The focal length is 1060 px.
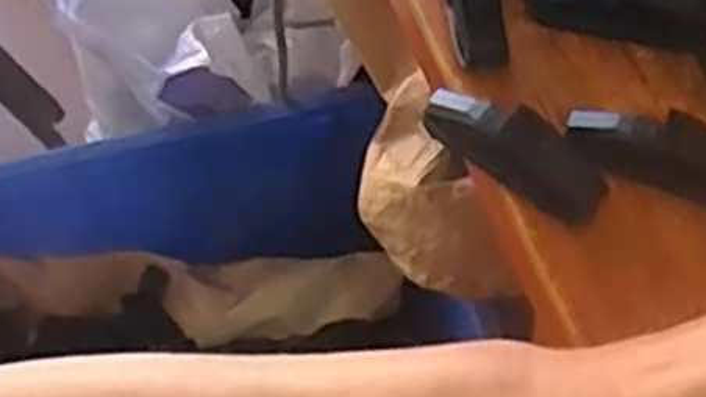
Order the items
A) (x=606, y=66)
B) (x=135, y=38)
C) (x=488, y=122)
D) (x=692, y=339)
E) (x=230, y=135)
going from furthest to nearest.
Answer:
(x=135, y=38) > (x=230, y=135) > (x=606, y=66) > (x=488, y=122) > (x=692, y=339)

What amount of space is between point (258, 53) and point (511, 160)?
487mm

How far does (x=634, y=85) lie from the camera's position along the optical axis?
41.6 cm

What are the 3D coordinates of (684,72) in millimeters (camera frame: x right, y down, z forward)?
(132, -50, 415)

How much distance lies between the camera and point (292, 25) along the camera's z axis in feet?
2.800

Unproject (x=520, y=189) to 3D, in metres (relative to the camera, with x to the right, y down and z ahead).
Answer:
(0.061, -0.003, 0.385)

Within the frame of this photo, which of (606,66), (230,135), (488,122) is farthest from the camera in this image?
(230,135)

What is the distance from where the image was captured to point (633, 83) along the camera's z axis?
16.41 inches

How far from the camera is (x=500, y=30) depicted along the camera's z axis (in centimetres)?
41.4

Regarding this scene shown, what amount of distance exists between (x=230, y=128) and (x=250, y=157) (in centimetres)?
4.3

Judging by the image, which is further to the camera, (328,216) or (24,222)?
(328,216)

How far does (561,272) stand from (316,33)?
0.498m

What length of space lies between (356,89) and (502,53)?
0.372 meters

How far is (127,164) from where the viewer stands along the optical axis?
80.4 cm

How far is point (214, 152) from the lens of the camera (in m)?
0.814

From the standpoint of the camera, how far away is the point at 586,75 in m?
0.420

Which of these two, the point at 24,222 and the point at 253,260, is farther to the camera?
the point at 253,260

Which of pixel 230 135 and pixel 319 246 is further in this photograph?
pixel 319 246

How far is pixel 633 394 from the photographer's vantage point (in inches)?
11.48

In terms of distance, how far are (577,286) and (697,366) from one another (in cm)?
8.5

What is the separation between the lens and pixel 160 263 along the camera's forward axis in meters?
0.905

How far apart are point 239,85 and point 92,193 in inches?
5.55

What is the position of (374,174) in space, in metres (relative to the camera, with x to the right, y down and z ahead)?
(0.012, -0.014, 0.607)
